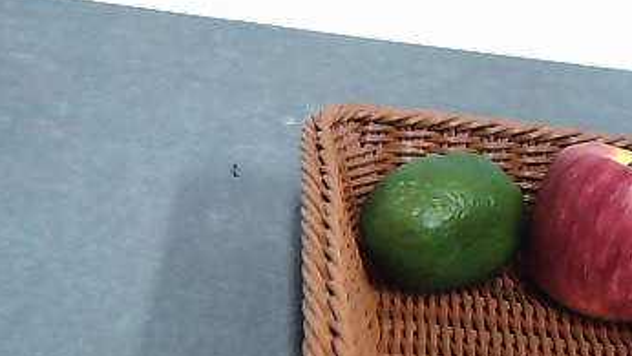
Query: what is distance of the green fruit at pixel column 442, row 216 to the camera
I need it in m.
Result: Roughly 0.336 metres.
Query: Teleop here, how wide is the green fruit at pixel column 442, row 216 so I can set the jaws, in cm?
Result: My estimate is 7.0 centimetres.
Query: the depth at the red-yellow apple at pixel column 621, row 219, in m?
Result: I'd estimate 0.328 metres.
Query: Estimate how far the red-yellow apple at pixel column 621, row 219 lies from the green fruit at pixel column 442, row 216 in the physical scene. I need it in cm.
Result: About 7.0 centimetres, straight-line.
